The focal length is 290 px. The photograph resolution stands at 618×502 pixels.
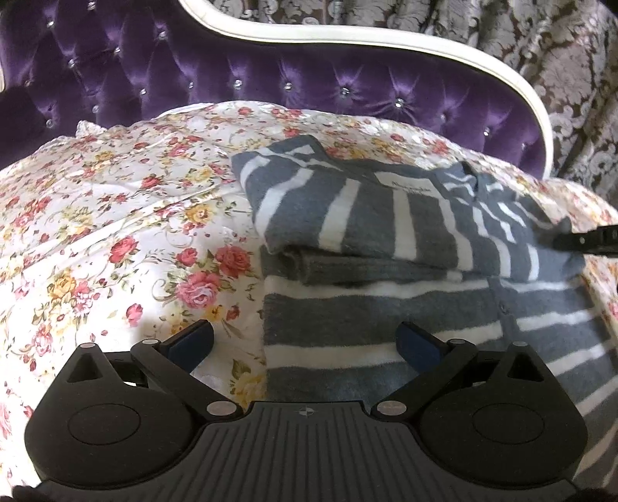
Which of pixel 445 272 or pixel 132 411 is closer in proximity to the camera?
pixel 132 411

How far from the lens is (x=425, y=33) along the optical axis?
1.200 ft

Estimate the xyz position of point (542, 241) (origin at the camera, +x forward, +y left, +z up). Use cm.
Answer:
(23.2, -25.5, 1.8)

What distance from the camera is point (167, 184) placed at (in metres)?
0.241

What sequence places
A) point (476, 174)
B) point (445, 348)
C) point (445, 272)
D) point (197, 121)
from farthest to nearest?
point (197, 121) > point (476, 174) > point (445, 272) > point (445, 348)

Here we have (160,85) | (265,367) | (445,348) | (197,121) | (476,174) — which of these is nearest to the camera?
(445,348)

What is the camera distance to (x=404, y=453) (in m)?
0.045

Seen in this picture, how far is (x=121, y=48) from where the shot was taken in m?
0.337

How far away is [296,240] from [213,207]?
83 millimetres

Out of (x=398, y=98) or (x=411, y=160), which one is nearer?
(x=411, y=160)

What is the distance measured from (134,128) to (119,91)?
13.4cm

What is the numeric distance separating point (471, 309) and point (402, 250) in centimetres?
6.0

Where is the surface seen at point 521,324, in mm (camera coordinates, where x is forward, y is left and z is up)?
(151, -147, -45)

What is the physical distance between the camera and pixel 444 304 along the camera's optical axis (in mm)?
156

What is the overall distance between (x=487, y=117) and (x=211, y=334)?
544 mm

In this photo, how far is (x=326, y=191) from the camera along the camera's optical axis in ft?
0.657

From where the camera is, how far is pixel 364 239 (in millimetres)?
162

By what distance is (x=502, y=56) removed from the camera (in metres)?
0.350

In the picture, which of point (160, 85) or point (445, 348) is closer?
point (445, 348)

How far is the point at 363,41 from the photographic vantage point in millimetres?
380

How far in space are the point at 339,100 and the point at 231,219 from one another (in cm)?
34.4

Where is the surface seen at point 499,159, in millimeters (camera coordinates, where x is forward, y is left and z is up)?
(438, -372, 190)

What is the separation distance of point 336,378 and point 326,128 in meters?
0.364
